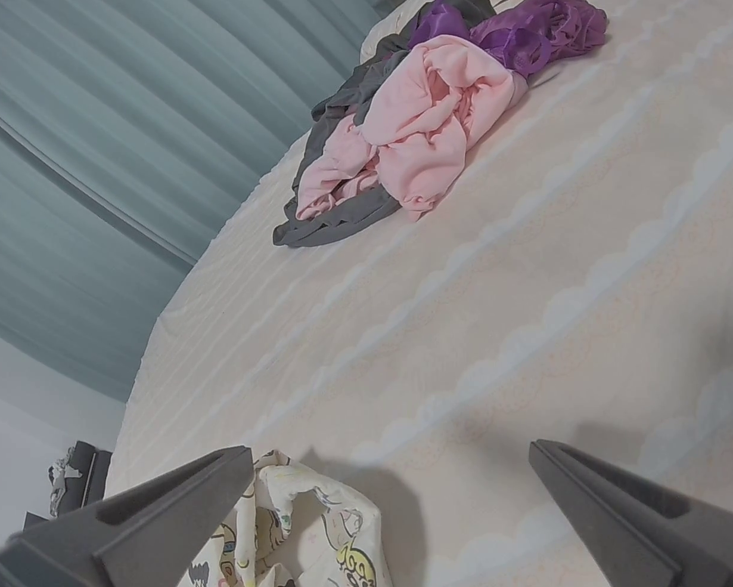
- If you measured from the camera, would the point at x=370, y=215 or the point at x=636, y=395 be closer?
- The point at x=636, y=395.
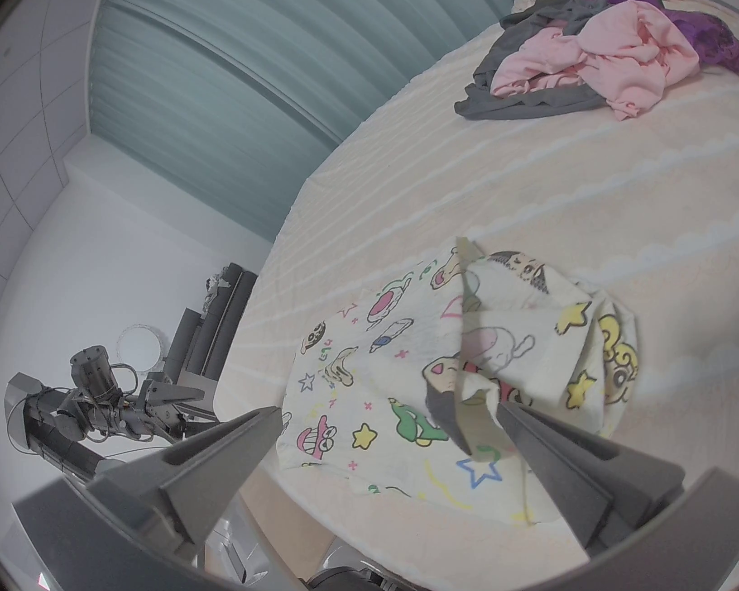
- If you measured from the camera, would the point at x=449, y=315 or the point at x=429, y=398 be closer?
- The point at x=429, y=398.
